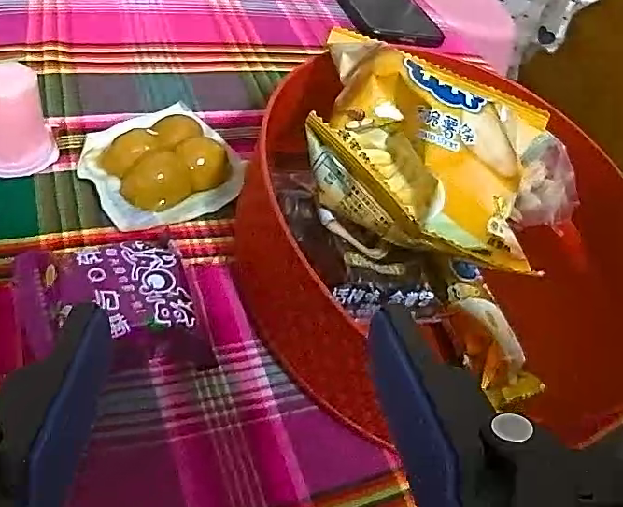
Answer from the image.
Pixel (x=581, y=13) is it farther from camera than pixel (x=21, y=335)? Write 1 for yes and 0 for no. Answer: 1
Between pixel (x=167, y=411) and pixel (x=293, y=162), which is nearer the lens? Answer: pixel (x=167, y=411)
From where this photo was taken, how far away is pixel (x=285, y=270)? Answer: 19.5 centimeters
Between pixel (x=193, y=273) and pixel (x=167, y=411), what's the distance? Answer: 6.3 centimeters
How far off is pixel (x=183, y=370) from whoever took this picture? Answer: 20.9 centimeters
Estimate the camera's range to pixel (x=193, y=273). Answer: 23.6 centimeters
